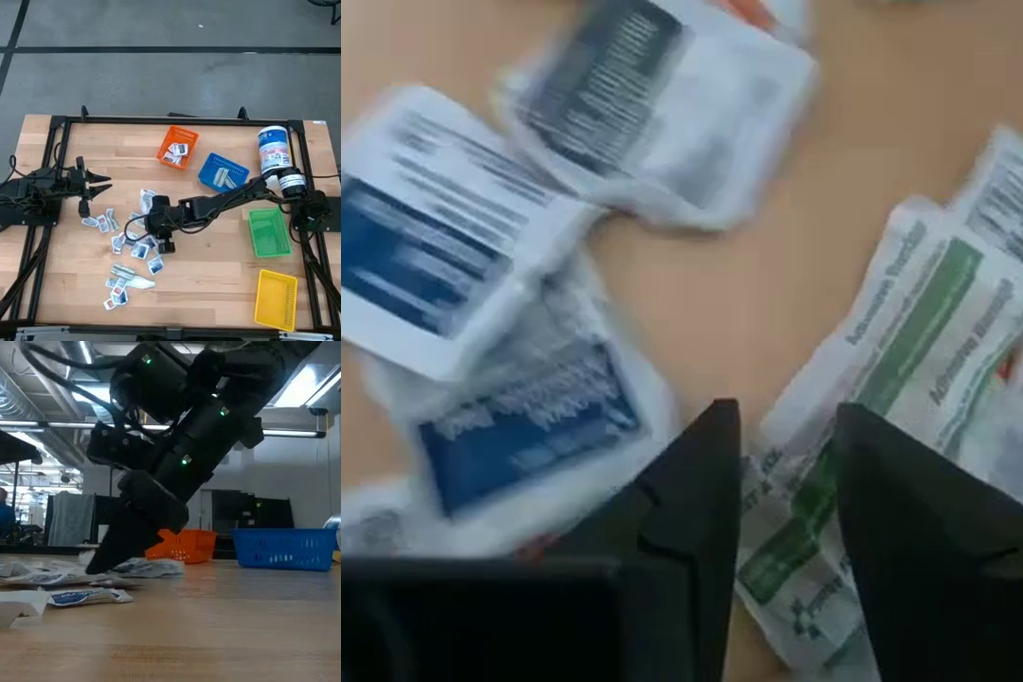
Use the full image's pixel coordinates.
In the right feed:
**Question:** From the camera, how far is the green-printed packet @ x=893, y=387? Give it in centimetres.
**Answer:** The range from the camera to the green-printed packet @ x=893, y=387 is 10.9 cm.

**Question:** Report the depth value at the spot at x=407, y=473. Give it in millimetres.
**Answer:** The camera sees the spot at x=407, y=473 at a depth of 106 mm.

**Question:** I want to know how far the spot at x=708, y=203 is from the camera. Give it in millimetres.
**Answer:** The distance from the camera to the spot at x=708, y=203 is 121 mm.

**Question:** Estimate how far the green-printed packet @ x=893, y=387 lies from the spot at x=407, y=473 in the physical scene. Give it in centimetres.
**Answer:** The segment joining the spot at x=407, y=473 and the green-printed packet @ x=893, y=387 has a length of 8.4 cm.

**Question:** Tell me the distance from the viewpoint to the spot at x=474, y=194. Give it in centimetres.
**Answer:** The distance from the camera to the spot at x=474, y=194 is 11.9 cm.

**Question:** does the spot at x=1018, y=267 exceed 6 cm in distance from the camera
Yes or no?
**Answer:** Yes

